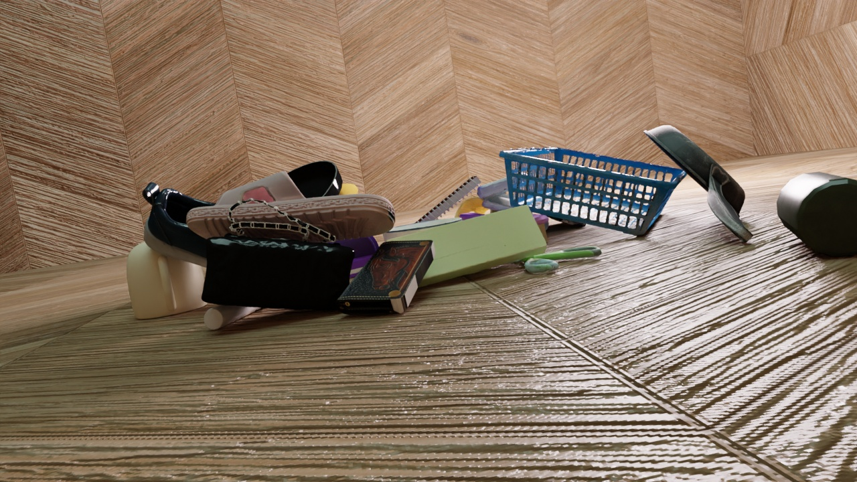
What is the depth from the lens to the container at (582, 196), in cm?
103.3
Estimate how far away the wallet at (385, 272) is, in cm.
64.8
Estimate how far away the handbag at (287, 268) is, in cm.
68.0
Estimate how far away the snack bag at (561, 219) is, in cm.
116.8
